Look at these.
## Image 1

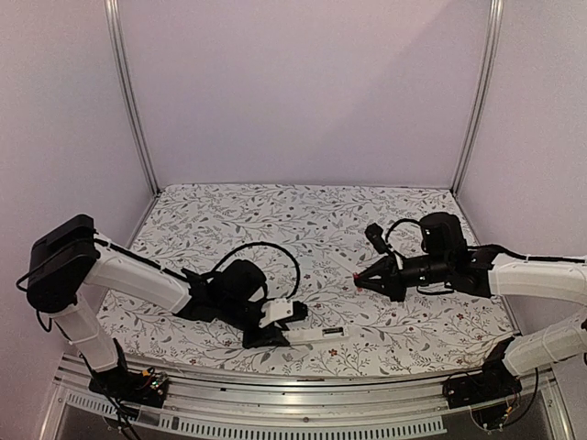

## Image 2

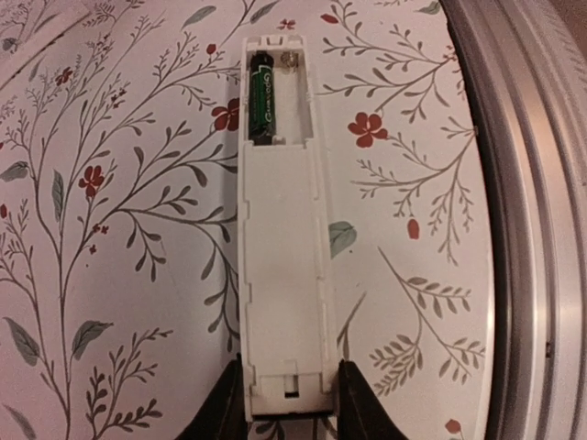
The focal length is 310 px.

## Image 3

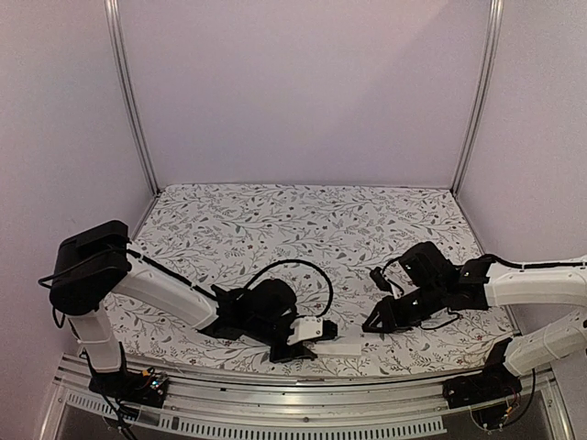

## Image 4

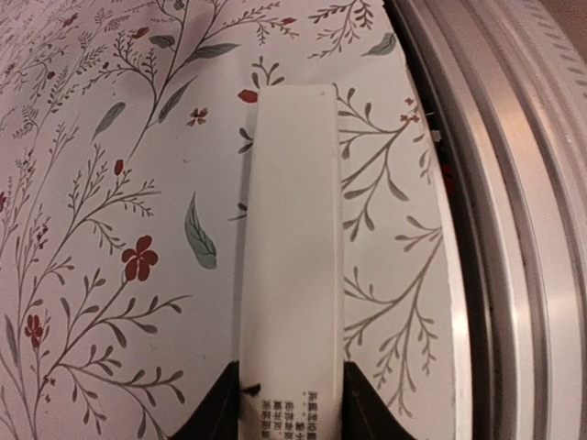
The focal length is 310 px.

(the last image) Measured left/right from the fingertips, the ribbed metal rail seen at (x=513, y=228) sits 9.1 cm right.
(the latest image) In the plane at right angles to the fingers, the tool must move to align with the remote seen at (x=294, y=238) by 0.0 cm right and 4.3 cm up.
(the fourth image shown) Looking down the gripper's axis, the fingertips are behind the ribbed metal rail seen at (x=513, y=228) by 3.2 cm.
